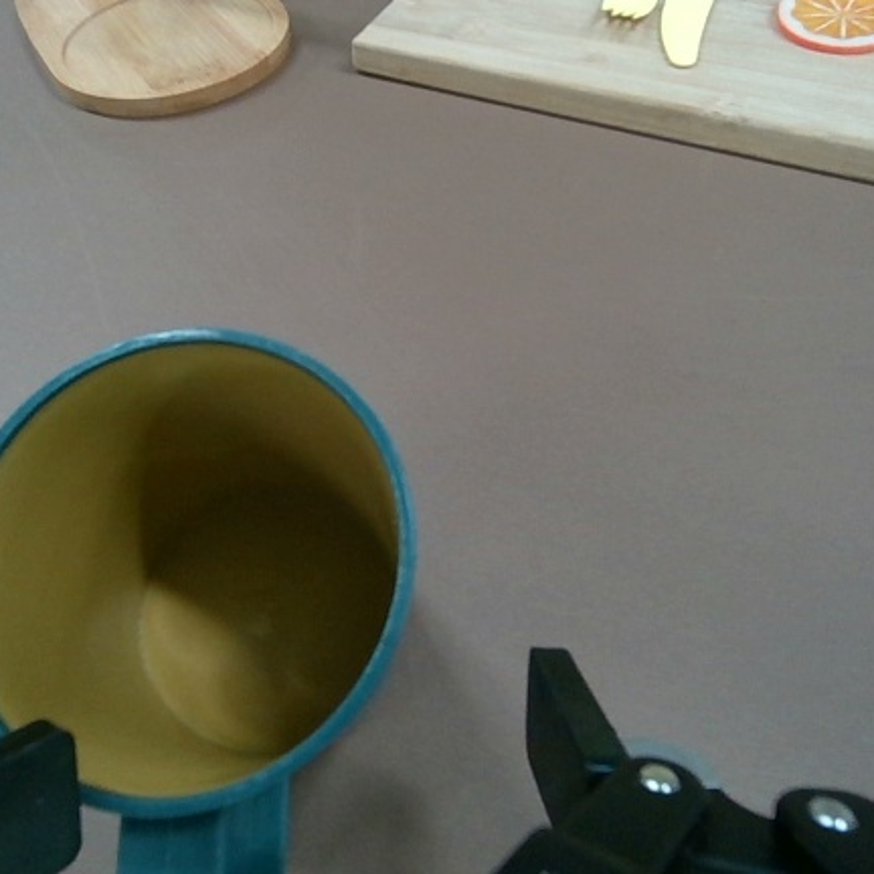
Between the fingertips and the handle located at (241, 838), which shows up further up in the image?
the fingertips
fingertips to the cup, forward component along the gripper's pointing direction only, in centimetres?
7.2
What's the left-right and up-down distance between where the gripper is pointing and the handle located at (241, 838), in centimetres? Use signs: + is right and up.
(-0.9, -1.6)
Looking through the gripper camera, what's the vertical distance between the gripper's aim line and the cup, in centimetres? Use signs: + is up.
0.4
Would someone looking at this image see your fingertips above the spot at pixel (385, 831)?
yep
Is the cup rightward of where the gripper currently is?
nope
